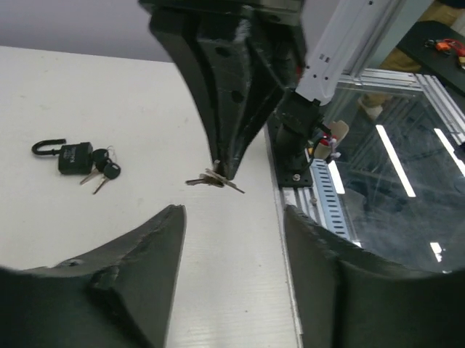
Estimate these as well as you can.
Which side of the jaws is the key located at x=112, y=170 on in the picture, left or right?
Left
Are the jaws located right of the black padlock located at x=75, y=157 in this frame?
Yes
